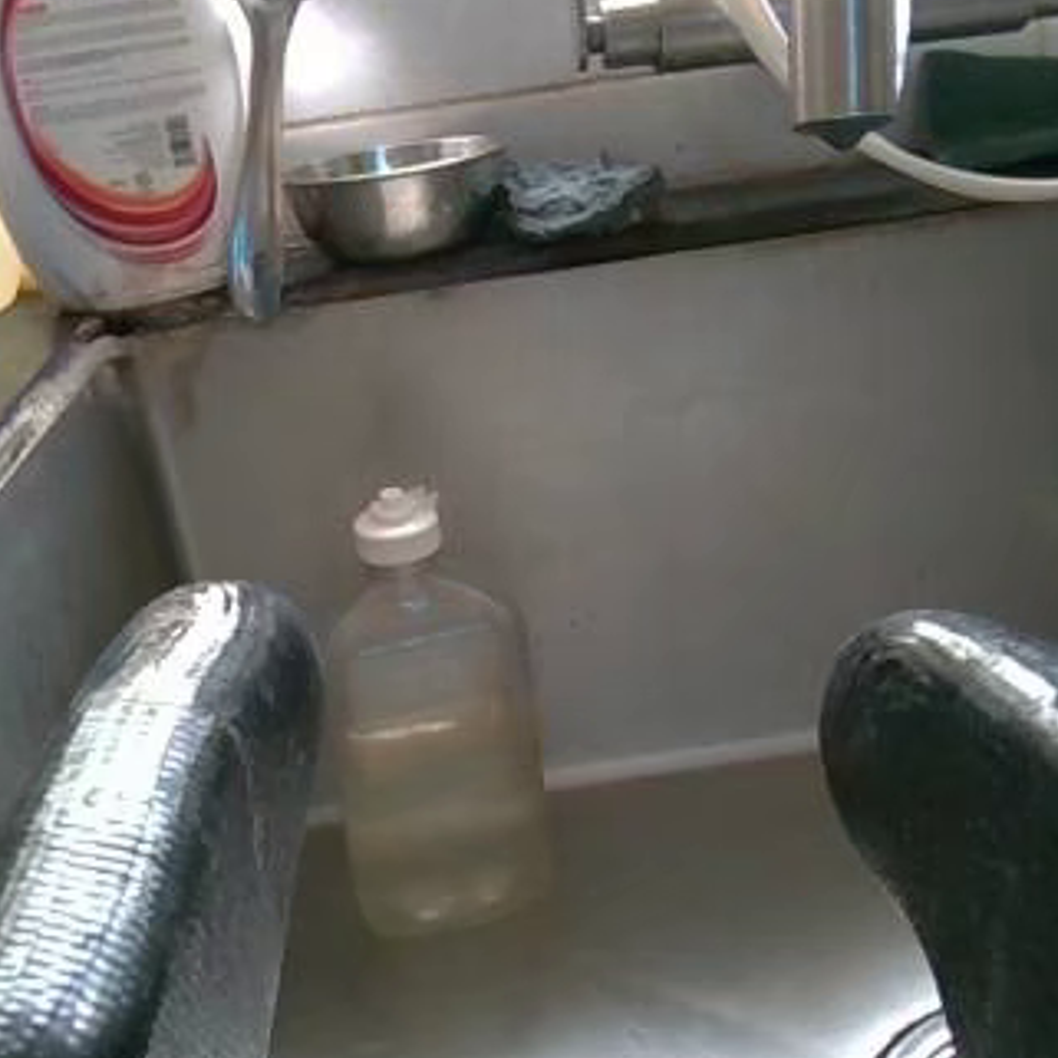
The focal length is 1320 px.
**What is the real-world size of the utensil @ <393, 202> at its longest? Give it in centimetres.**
7.5 centimetres

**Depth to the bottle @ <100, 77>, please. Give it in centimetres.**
45.0 centimetres

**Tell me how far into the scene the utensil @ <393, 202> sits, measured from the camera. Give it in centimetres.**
47.5 centimetres

